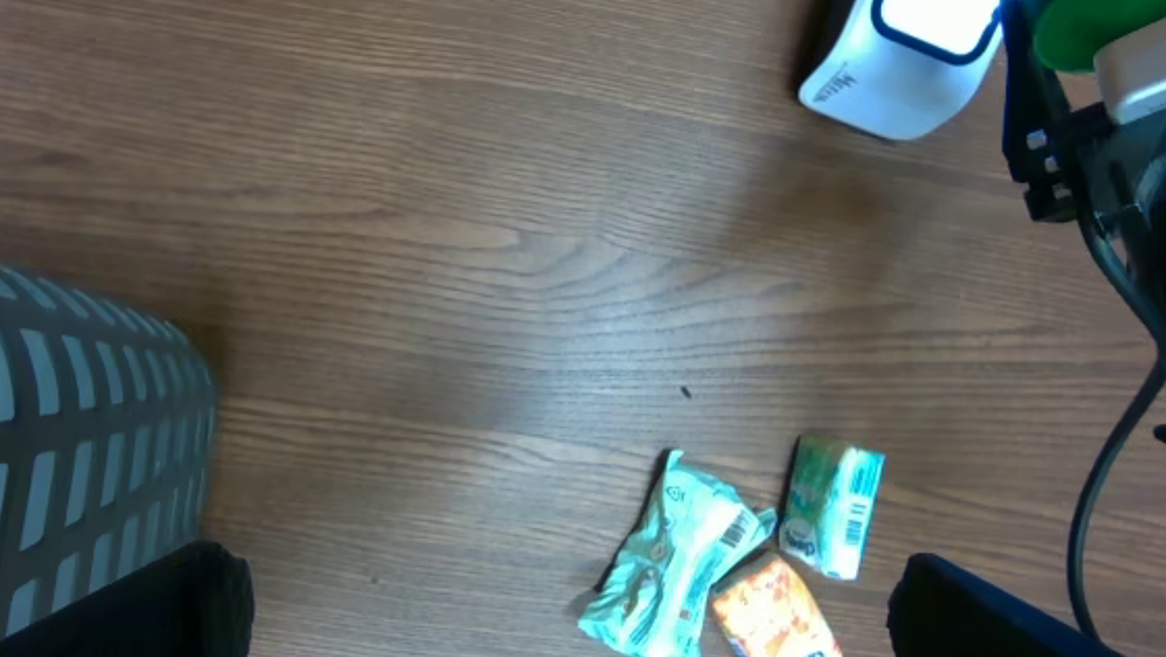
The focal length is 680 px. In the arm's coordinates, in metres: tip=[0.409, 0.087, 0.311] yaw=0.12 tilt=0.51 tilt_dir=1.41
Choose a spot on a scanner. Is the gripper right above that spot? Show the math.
Scanner: pixel (903, 53)
Spot straight below the gripper: (482, 415)
Error right in the image: about 0.230 m
Error up in the image: about 0.209 m
Image right, in the arm's axes = (cos(yaw), sin(yaw)) = (cos(0.12), sin(0.12)) = (0.993, 0.120)
Image up, in the arm's axes = (-sin(yaw), cos(yaw)) = (-0.120, 0.993)
Move = error right * image right + error up * image up = 0.230 * (0.993, 0.120) + 0.209 * (-0.120, 0.993) = (0.203, 0.235) m
Goal = tip + move = (0.409, 0.087) + (0.203, 0.235) = (0.612, 0.322) m
Length of the move = sqrt(0.203^2 + 0.235^2) = 0.311 m
Lined up (within 0.02 m)? 0.311 >= 0.02, so no
